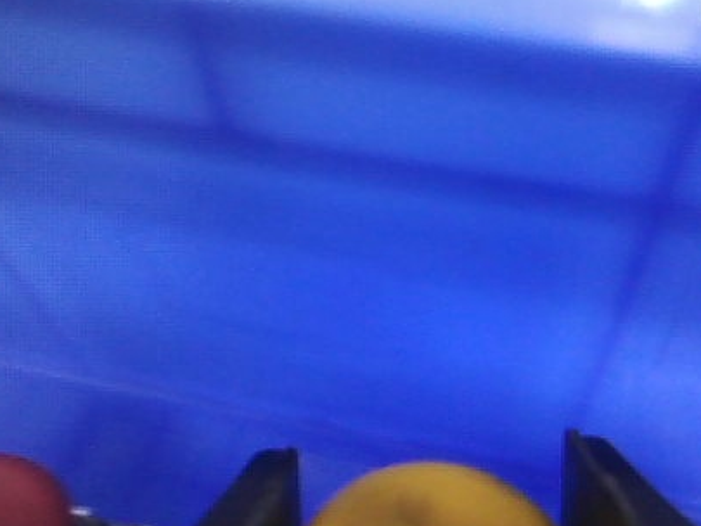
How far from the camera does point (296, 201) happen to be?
0.156 metres

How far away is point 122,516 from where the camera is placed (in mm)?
238

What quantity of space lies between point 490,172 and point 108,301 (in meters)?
0.116

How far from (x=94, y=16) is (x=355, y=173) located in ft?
0.151

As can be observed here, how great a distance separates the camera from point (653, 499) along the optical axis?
9.2 centimetres

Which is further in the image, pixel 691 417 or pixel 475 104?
pixel 691 417

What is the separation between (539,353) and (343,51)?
3.35 inches

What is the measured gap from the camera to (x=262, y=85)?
0.133m

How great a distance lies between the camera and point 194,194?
0.163m

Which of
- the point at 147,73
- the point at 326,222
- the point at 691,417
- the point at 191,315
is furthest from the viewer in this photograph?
the point at 191,315

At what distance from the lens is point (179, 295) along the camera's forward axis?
7.88 inches

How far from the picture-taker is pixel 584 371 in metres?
0.179

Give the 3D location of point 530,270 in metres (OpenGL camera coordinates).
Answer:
(0.033, -0.001, -0.154)

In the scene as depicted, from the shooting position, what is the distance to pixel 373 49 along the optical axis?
0.121 metres

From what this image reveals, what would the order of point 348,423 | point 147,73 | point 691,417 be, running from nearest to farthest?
point 147,73, point 691,417, point 348,423

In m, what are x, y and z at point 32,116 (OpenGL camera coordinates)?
(-0.056, 0.026, -0.156)

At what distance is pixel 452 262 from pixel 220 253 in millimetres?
50

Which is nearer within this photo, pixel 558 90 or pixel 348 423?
pixel 558 90

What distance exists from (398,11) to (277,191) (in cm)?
4.9

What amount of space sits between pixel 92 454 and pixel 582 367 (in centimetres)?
14.4

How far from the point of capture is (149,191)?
16.6 centimetres

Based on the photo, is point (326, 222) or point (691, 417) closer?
point (326, 222)

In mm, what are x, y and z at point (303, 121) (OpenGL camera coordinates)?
(-7, 22, -137)
